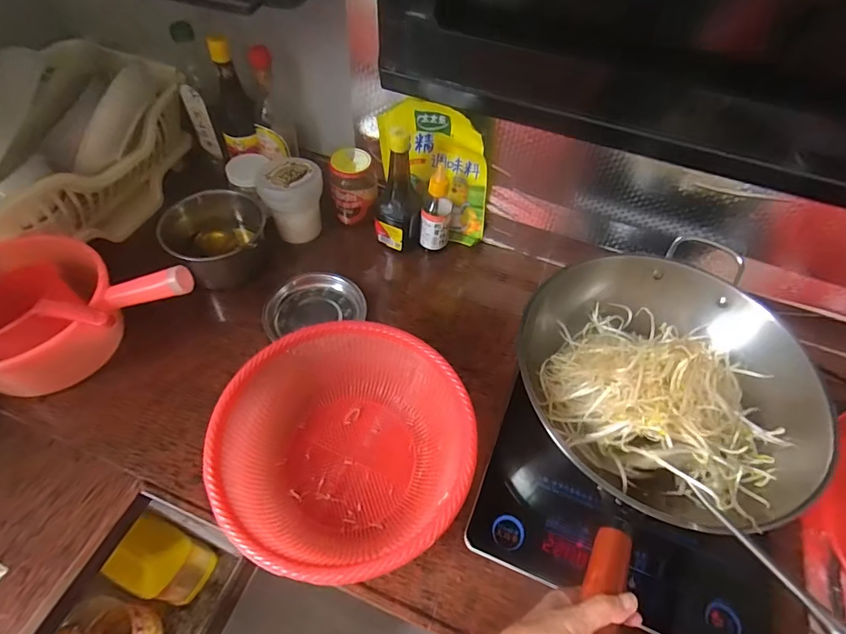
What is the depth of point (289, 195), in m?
0.724
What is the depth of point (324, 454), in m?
0.484
